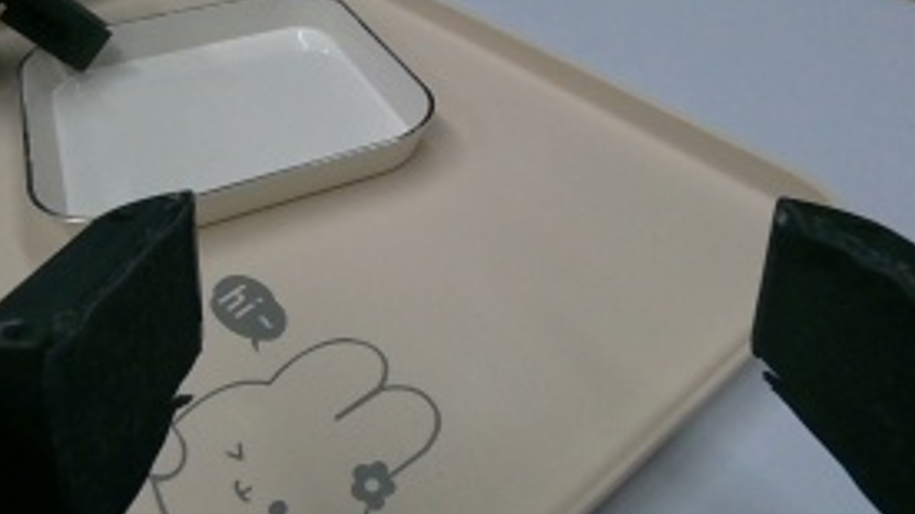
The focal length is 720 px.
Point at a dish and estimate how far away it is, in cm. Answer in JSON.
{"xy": [217, 104], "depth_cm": 32.1}
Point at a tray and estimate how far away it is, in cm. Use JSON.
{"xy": [568, 240], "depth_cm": 24.8}
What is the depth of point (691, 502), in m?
0.178
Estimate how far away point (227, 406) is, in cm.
19.9
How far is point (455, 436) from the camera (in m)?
0.190
